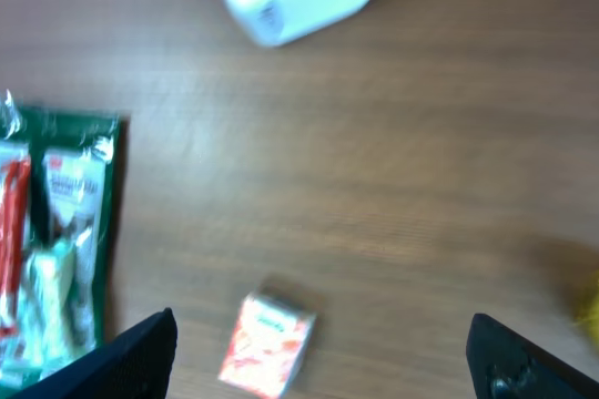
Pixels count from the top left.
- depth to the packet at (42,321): 11.9 inches.
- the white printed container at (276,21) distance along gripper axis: 8.2 inches.
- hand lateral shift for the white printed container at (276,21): Left 1.3 inches.
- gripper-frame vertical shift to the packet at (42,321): Down 5.9 inches.
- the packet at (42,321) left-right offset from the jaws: Left 9.4 inches.
